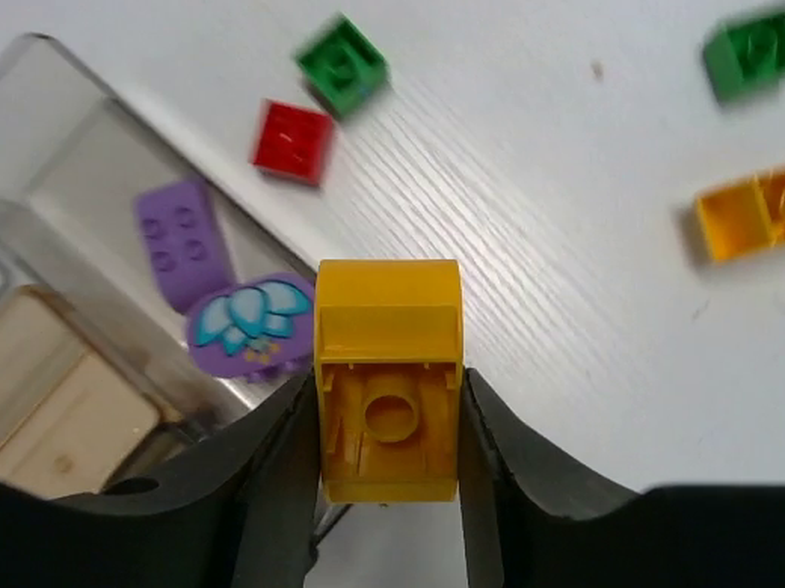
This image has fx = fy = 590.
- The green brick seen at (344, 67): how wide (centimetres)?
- 3.4 cm
